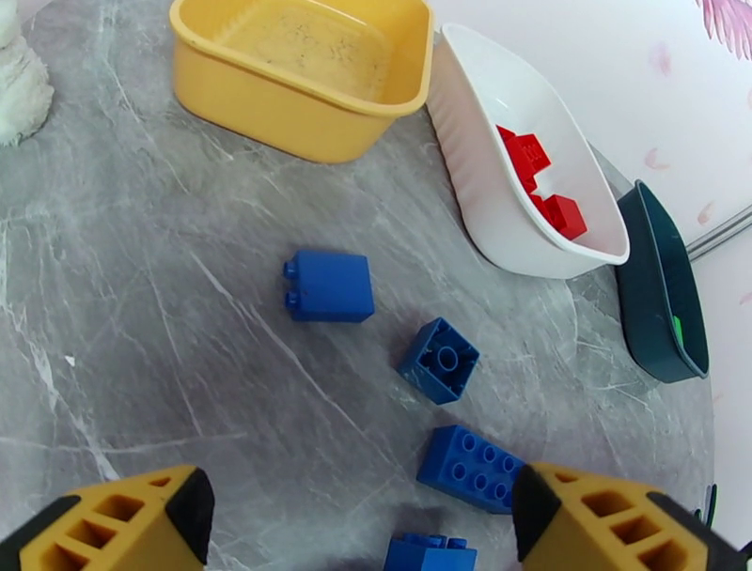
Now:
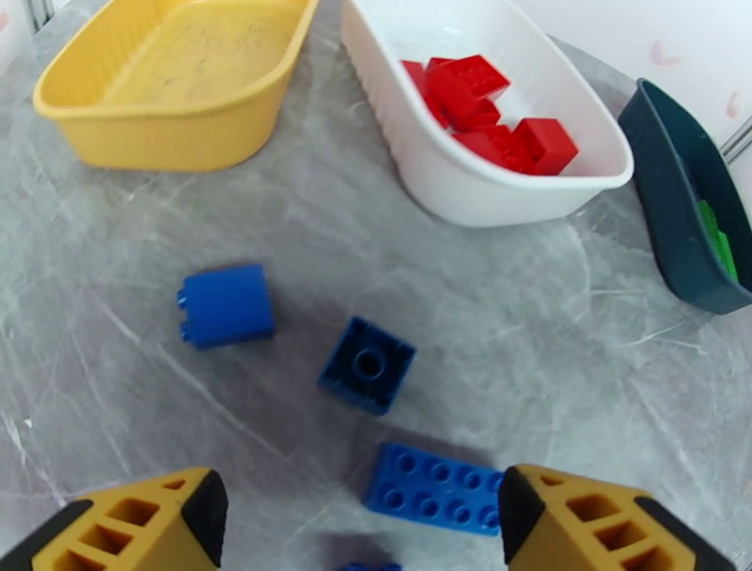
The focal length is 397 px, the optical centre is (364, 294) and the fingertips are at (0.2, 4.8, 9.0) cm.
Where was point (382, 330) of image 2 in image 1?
[459, 333]
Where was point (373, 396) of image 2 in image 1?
[449, 385]
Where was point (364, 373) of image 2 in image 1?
[443, 365]
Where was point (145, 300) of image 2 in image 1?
[241, 260]
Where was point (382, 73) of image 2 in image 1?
[471, 128]
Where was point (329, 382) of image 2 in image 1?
[422, 367]
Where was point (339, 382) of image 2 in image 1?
[428, 368]
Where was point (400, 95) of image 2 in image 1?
[491, 153]
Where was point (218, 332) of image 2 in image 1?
[326, 308]
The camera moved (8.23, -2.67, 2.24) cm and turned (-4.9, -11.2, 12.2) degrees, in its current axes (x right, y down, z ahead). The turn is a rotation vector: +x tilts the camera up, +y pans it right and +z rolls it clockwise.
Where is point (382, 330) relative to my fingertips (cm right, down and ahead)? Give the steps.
Match in image 1: (459, 333)
Lens distortion: small
Corrected for the turn = (459, 333) rotated by (4.9, 11.2, -12.2) degrees = (548, 270)
Disparity in x = 548 - 382 = 166 px
Pixels from centre = 548 - 364 = 184 px
Depth = (focal length · move right - pixels from centre · move ahead) / disparity = (397 · 8.23 - 184 · 2.24) / 166 = (3267.31 - 412.16) / 166 = 2855.15 / 166 = 17.2 cm
Right of the camera = (x - centre x) · depth / focal length = (382 - 364) · 17.2 / 397 = 0.8 cm
Down from the camera = (y - centre y) · depth / focal length = (330 - 294) · 17.2 / 397 = 1.6 cm
Offset = (right, down, depth) - fingertips = (0.8, 1.6, 17.2) - (0.2, 4.8, 9.0) = (0.6, -3.2, 8.2) cm
Is that point where the fingertips would close? no
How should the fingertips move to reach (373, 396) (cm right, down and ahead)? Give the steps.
Match in image 1: (449, 385)
Lens distortion: small
Corrected for the turn = (449, 385) rotated by (4.9, 11.2, -12.2) degrees = (548, 325)
Disparity in x = 548 - 373 = 175 px
Pixels from centre = 548 - 364 = 184 px
Depth = (focal length · move right - pixels from centre · move ahead) / disparity = (397 · 8.23 - 184 · 2.24) / 175 = (3267.31 - 412.16) / 175 = 2855.15 / 175 = 16.3 cm
Right of the camera = (x - centre x) · depth / focal length = (373 - 364) · 16.3 / 397 = 0.4 cm
Down from the camera = (y - centre y) · depth / focal length = (396 - 294) · 16.3 / 397 = 4.2 cm
Offset = (right, down, depth) - fingertips = (0.4, 4.2, 16.3) - (0.2, 4.8, 9.0) = (0.2, -0.6, 7.3) cm
Is that point where the fingertips would close? no
